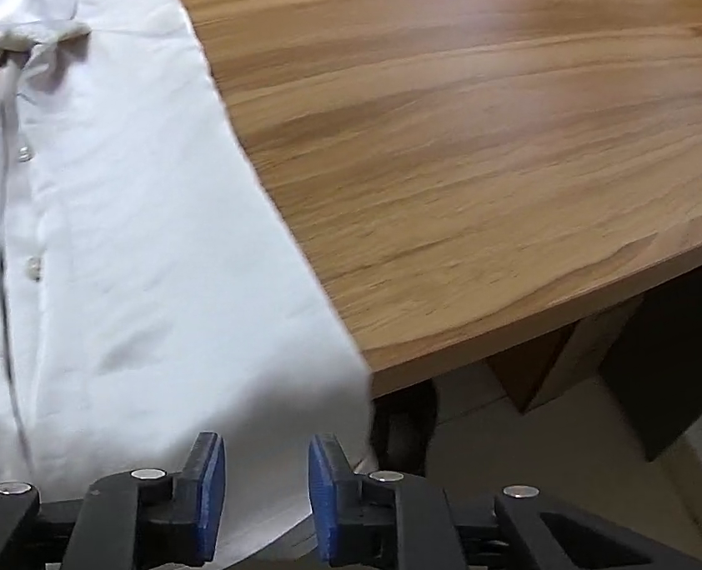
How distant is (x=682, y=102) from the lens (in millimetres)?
407

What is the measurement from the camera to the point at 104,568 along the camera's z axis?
6.3 centimetres

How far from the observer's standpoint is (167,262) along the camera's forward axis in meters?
0.283

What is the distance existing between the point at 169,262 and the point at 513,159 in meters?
0.203

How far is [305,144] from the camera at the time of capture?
1.137ft

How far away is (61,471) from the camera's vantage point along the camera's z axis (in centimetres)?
21.5

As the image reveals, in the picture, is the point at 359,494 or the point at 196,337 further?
the point at 196,337

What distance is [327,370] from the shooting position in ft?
0.836

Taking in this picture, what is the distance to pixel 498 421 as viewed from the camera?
3.603 feet

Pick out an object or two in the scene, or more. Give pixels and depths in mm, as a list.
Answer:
- shirt (84, 238): 291 mm
- table (534, 90): 397 mm
- curved wooden tabletop (493, 90): 392 mm

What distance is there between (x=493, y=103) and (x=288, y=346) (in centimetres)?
22.5

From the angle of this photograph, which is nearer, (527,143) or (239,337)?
(239,337)

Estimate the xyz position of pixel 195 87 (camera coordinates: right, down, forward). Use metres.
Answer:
(-0.095, -0.125, 0.370)

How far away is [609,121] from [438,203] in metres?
0.158

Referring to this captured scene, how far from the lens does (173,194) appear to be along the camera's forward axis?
0.311m

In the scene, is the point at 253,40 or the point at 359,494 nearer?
the point at 359,494

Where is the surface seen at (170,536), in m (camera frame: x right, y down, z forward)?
(-0.026, 0.037, 0.084)

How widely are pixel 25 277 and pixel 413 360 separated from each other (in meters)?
0.188
